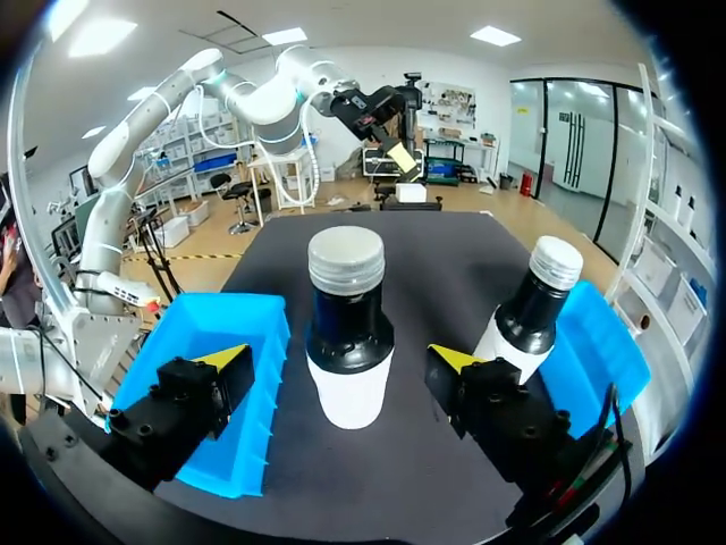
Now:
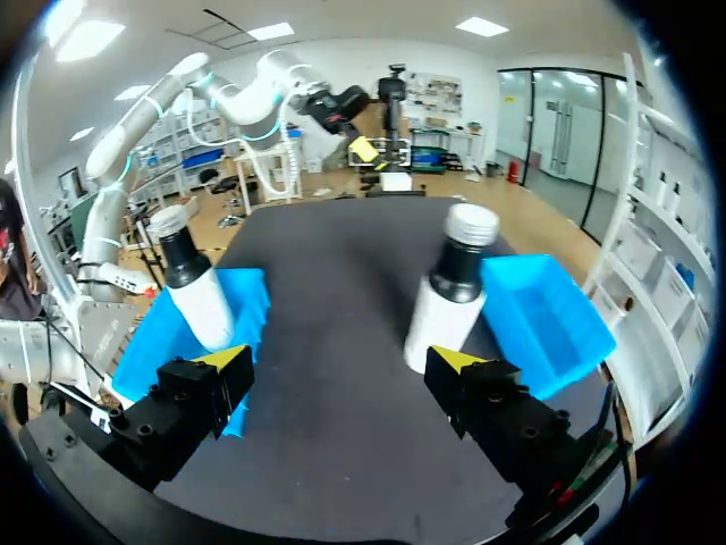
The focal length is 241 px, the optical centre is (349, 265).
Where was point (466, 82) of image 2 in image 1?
[480, 92]
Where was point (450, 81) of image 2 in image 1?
[464, 91]
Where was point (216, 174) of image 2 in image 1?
[228, 179]
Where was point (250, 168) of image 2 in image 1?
[262, 175]
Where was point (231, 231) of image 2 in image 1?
[243, 238]
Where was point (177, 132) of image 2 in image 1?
[189, 135]
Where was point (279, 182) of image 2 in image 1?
[293, 189]
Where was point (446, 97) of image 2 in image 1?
[459, 107]
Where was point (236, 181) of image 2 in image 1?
[249, 187]
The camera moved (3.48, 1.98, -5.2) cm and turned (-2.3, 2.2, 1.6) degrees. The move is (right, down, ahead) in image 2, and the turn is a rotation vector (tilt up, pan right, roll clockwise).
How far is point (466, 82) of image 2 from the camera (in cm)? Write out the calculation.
Match in image 1: (480, 92)
Lens distortion: too large to triangulate
Depth by eye ≈ 314.3 cm
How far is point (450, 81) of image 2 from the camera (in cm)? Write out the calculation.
Match in image 1: (464, 91)
Lens distortion: too large to triangulate
Depth by eye ≈ 316.4 cm
